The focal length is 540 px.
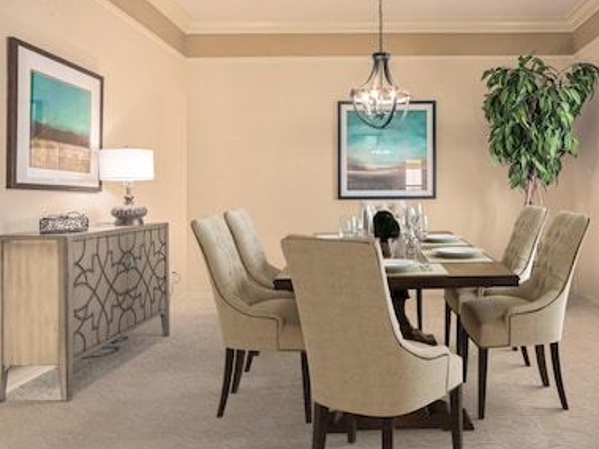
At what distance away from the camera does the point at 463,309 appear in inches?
112

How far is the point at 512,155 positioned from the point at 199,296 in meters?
3.50

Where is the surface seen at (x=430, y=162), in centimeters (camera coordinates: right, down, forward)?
(140, -66, 563)

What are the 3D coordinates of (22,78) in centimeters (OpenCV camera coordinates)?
(-154, -84, 330)

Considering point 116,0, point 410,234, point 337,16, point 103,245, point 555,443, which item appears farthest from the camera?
point 337,16

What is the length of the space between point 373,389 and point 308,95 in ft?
14.3

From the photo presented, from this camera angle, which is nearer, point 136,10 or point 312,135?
point 136,10

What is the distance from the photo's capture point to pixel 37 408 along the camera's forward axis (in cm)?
310

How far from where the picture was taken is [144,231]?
4.10 m

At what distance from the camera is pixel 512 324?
2.56m

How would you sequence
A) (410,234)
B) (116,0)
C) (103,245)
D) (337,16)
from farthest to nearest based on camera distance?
(337,16), (116,0), (103,245), (410,234)

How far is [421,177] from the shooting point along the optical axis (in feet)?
18.6

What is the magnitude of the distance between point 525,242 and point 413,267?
1.31m

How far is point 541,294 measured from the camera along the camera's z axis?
9.24 ft

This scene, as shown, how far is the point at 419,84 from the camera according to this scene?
5.62m

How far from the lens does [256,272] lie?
3612mm

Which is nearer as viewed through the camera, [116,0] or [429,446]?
[429,446]

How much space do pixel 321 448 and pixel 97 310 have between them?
1.93 metres

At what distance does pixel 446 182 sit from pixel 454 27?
5.42ft

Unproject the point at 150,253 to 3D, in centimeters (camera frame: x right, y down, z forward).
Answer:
(-106, 20, 420)

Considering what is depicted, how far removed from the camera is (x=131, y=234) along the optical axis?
391 cm

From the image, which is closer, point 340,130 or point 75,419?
point 75,419

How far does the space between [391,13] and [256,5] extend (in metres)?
1.33
